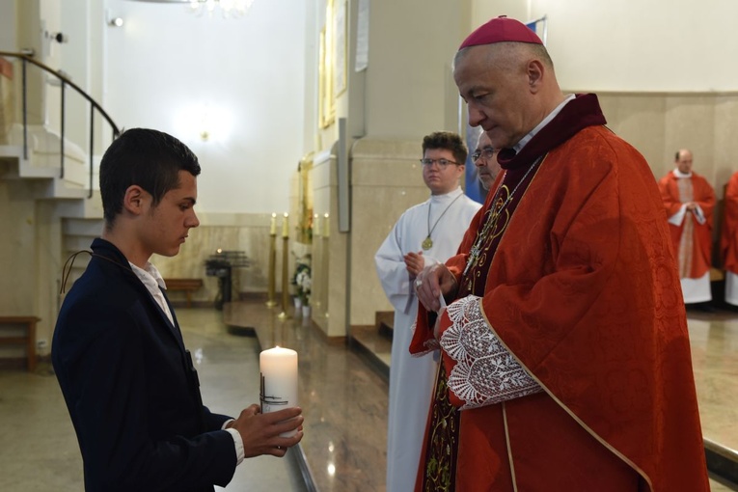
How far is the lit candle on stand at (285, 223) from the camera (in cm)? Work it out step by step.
Edges: (285, 212), (285, 237)
Actual span ≈ 34.8 cm
Apparent span = 237 - 212 = 25 px
Focal length ≈ 680 px
Depth = focal length * actual span / apparent span = 680 * 34.8 / 25 = 946.6 cm
